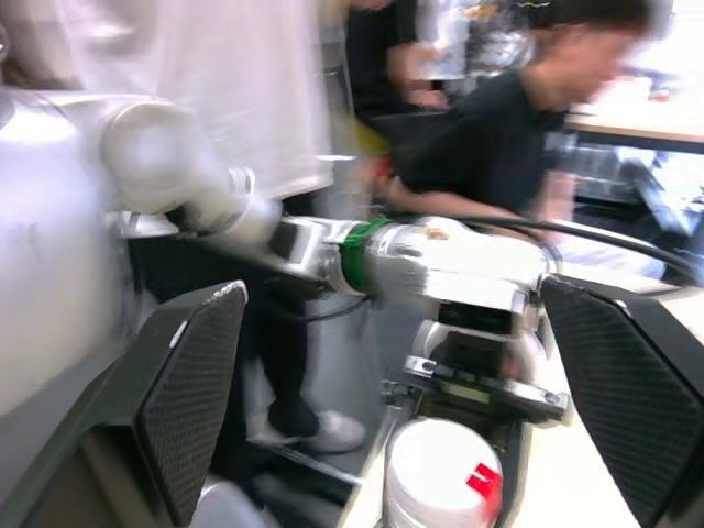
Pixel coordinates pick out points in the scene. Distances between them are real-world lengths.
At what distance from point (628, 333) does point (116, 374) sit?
0.081 metres

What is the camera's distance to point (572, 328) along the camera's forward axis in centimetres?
9.0

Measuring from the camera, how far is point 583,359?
3.38 inches

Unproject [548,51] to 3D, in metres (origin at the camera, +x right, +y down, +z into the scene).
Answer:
(0.402, -0.426, 0.875)

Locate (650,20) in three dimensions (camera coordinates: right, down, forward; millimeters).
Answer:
(564, -452, 808)

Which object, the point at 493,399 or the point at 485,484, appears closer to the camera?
the point at 485,484

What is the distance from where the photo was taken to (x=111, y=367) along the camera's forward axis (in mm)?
66

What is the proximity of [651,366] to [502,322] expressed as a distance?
0.136 meters

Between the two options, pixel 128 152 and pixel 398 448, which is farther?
pixel 128 152

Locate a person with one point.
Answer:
(494,153)

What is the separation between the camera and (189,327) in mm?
72

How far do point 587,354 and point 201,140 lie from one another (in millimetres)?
293

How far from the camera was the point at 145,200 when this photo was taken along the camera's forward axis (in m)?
0.278

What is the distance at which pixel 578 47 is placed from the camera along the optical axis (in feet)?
2.787

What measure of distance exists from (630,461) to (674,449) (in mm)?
11

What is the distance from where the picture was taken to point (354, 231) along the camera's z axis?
1.137ft

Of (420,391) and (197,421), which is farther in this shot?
(420,391)

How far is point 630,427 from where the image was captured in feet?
0.237
